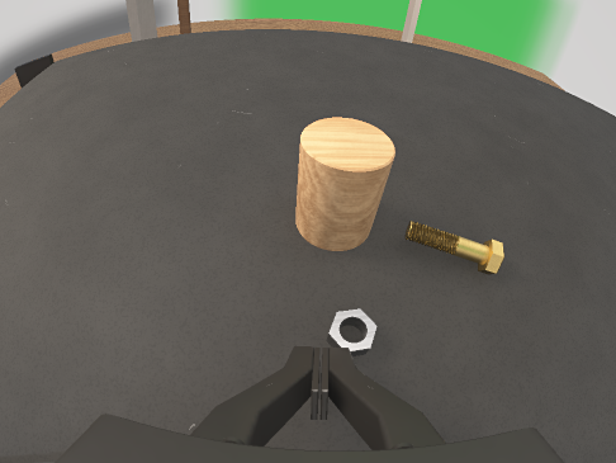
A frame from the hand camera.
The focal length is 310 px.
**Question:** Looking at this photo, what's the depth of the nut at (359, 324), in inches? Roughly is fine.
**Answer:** I'd say 5 inches.

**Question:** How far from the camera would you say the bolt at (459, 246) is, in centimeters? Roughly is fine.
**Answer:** It's about 16 centimeters away.

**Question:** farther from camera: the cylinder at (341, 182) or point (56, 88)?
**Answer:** Point (56, 88) is more distant.

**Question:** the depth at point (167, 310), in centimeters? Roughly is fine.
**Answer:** Depth: 14 centimeters.

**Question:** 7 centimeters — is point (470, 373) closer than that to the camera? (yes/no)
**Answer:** no

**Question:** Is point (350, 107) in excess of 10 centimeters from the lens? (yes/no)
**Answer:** yes

